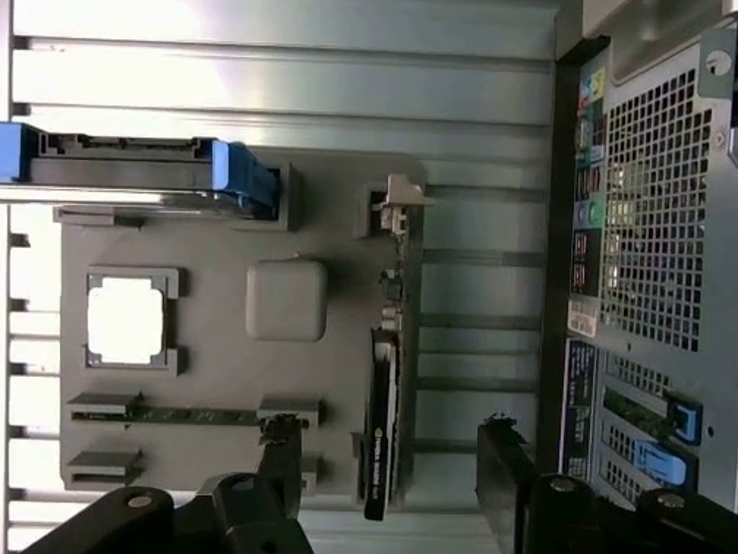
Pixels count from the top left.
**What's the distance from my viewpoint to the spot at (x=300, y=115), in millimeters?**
351 millimeters

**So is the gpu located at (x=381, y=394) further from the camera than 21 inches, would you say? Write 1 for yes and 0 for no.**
0

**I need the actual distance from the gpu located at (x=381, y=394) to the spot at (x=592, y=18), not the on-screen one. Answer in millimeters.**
216 millimeters

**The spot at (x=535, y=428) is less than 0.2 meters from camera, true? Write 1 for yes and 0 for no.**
0

